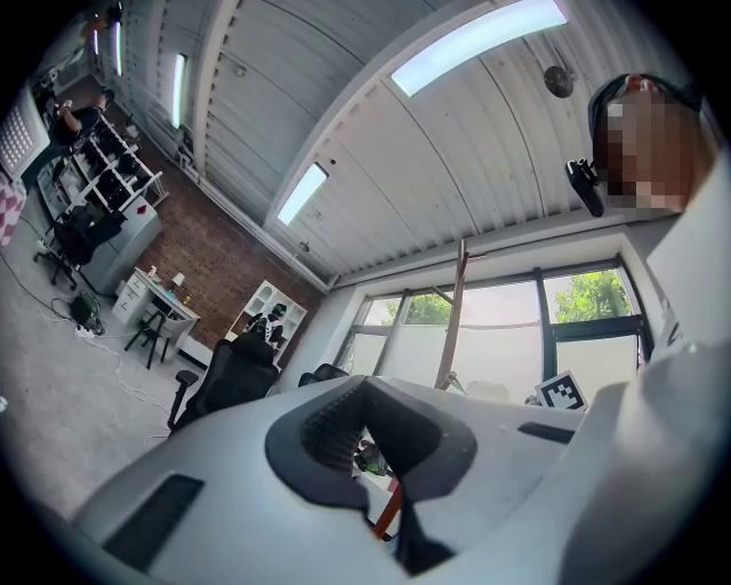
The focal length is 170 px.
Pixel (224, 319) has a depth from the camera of 2.60 m.
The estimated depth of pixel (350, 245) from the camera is 2.84 m.
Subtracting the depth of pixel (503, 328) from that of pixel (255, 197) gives 1.19 m.
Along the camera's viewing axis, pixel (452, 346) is 0.45 m out.
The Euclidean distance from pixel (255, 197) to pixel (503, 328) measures 4.19 m.
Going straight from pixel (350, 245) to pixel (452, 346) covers 2.62 m.
